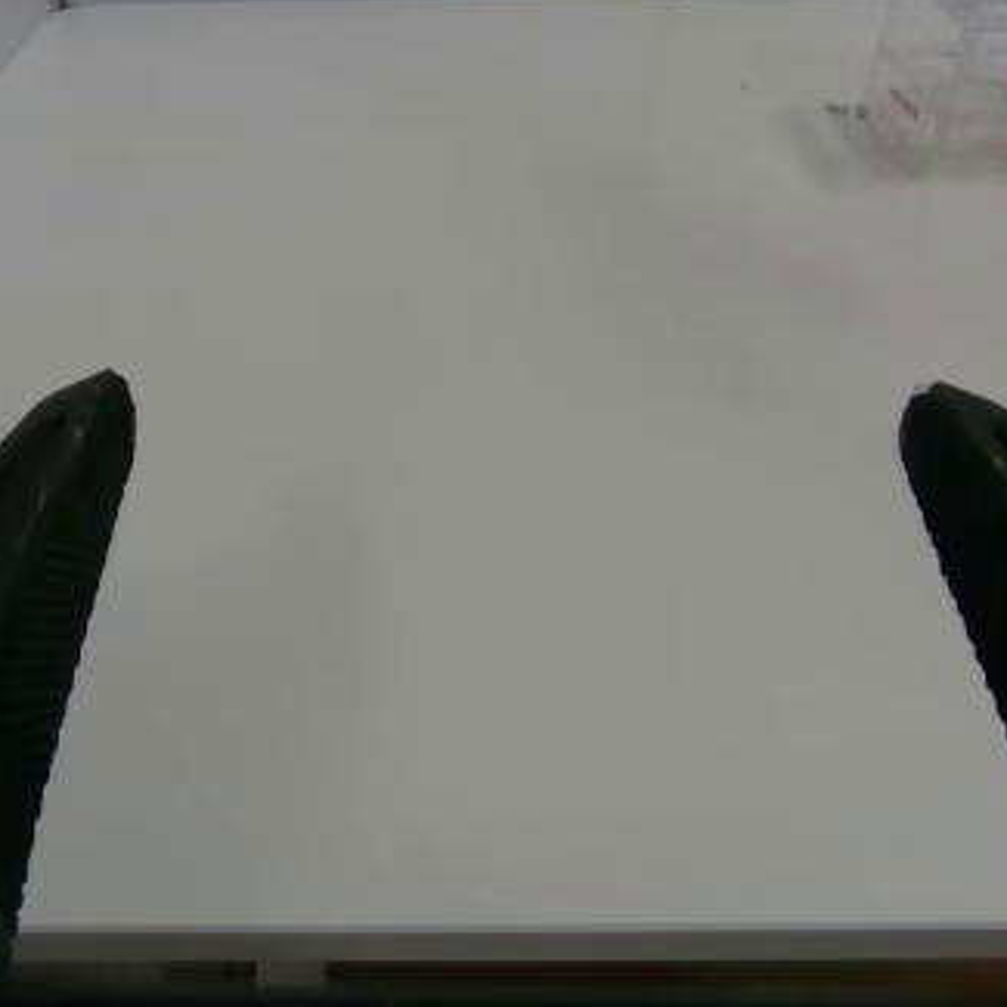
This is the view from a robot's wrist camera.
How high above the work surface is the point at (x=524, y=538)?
0.0 centimetres
